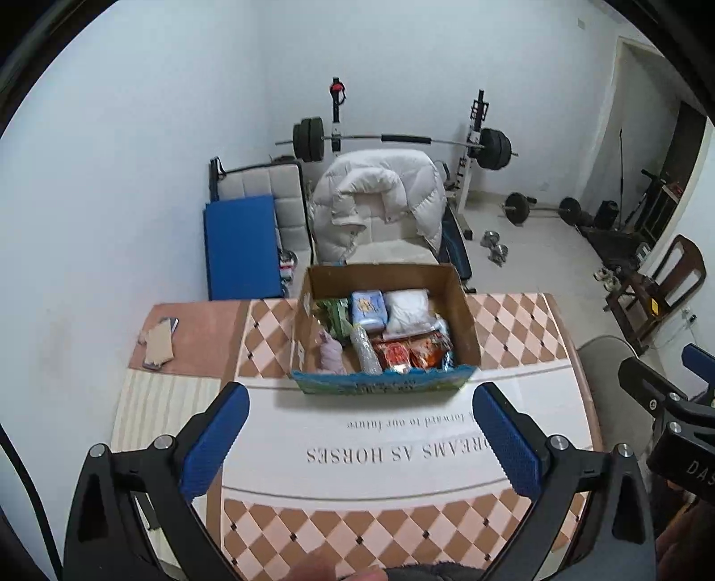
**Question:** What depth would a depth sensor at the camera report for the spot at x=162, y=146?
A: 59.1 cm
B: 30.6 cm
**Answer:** A

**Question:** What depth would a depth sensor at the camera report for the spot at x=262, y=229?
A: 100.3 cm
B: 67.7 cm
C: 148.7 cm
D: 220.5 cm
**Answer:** A

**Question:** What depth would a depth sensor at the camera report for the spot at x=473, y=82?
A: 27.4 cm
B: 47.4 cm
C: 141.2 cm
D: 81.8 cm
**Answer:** C

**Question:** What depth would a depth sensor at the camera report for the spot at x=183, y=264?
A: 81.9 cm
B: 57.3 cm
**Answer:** A

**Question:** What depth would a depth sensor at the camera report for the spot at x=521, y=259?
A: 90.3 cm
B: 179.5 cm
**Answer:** B

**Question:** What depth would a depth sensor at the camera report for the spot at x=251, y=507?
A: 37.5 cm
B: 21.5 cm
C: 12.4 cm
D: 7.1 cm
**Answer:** A

